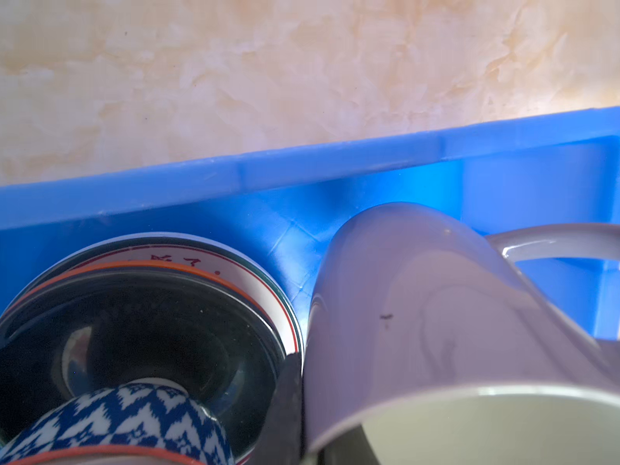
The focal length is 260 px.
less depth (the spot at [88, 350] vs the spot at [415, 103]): The spot at [88, 350].
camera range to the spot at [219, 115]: 7 inches.
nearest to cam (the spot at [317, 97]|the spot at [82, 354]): The spot at [82, 354].
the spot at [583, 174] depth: 6 inches.
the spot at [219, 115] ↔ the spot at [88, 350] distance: 6 inches.
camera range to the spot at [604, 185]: 5 inches.
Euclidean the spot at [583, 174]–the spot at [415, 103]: 4 inches.
